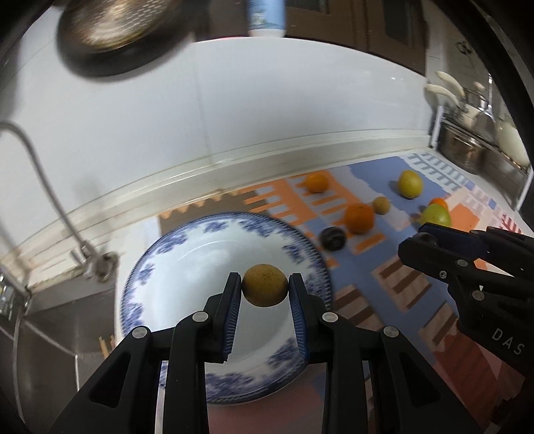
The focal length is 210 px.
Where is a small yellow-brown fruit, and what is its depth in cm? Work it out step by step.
Pixel: (264, 283)
Edges: (265, 263), (265, 307)
Span in the image = 307 - 263 = 44 px
True span ≈ 2.7 cm
Distance from the camera = focal length * true span / span in the image = 210 * 2.7 / 44 = 12.9 cm
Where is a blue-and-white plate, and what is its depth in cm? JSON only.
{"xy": [173, 266], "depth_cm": 21.5}
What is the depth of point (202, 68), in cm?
21.0
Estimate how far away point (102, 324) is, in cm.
17.3
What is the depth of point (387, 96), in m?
0.35
